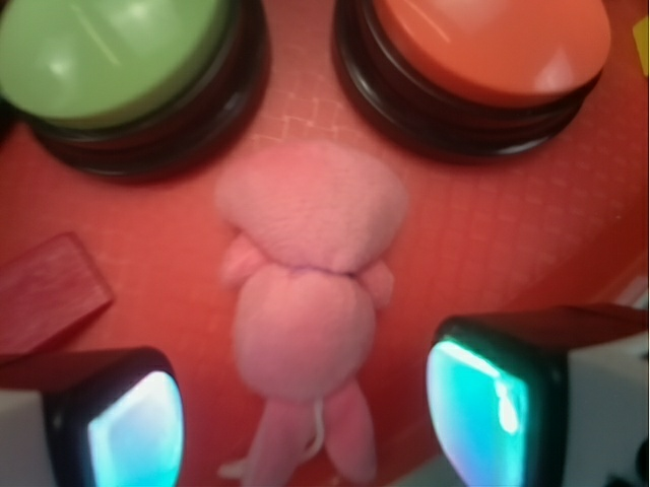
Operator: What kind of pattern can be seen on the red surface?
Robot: A grid-like, woven-looking texture
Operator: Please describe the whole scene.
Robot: A pink soft toy lies on a red surface, with a green and an orange domed button on black bases above it. A reddish block sits to the left, and a bit of yellow shows at the upper right edge. The gripper's two dark fingers, with glossy bluish-green faces, reach in from the lower left and right.
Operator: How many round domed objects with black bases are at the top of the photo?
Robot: There are two of them.
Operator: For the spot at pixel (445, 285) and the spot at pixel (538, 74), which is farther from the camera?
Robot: The spot at pixel (445, 285).
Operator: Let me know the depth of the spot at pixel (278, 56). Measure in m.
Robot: 0.113 meters.
